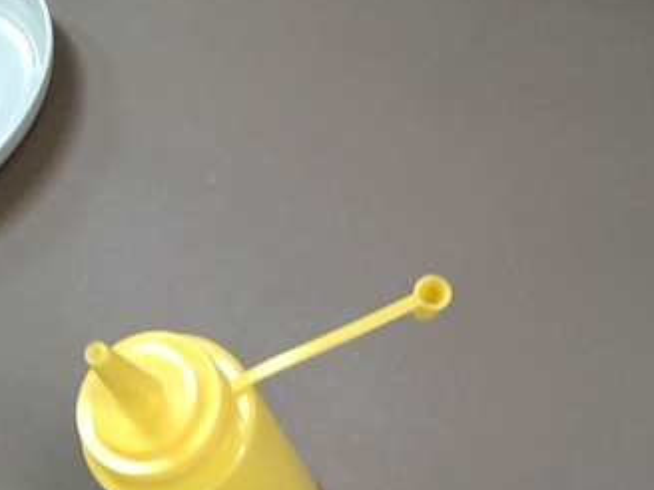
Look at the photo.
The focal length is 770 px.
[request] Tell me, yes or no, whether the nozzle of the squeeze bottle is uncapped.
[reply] Yes, the nozzle is uncapped.
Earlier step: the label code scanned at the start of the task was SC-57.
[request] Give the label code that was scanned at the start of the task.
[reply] The label code scanned was SC-57.
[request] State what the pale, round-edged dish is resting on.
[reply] The pale dish is on a grey-brown surface.
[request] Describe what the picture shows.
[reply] A yellow squeeze bottle with a pointed nozzle and an attached cap on a strap stands on a plain grey-brown surface, with part of a pale, round-edged dish at the upper left.
[request] Tell me how far into the scene the mustard bottle seen at [200, 451] sits, measured from the camera. Measure in mm.
[reply] Close to 179 millimeters.
